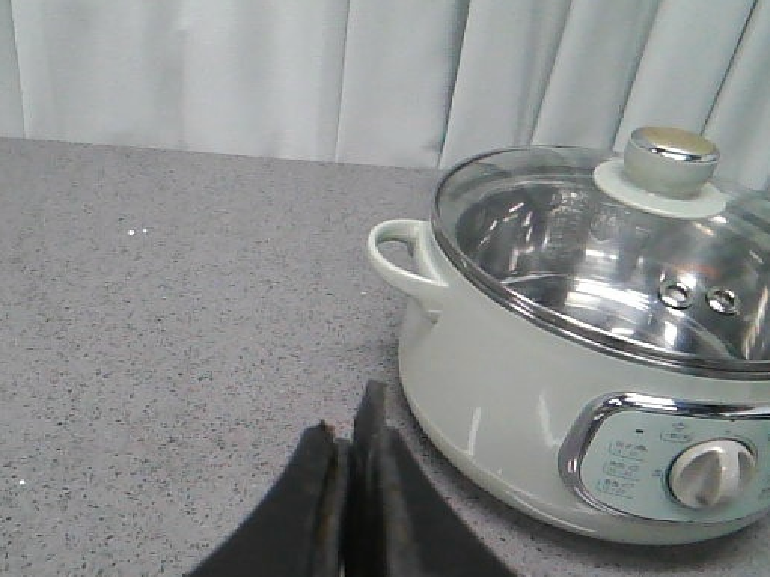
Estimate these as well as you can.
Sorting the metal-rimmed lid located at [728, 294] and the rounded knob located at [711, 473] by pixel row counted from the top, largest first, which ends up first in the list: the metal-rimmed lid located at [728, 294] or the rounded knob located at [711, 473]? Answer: the rounded knob
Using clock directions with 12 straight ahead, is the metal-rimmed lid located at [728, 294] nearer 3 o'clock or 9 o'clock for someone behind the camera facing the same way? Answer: 3 o'clock
